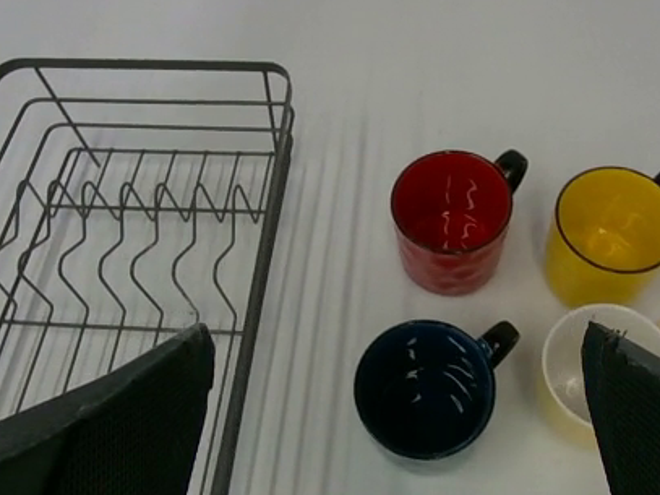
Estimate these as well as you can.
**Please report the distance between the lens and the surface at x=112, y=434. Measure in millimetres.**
Close to 101 millimetres.

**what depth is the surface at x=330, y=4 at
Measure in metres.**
I'd estimate 0.69 metres.

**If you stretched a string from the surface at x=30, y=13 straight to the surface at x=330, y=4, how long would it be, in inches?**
About 13 inches.

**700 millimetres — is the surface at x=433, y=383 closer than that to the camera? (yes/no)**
Yes

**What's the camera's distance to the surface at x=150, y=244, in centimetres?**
Roughly 57 centimetres from the viewpoint.

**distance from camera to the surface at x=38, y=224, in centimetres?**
It's 60 centimetres away.

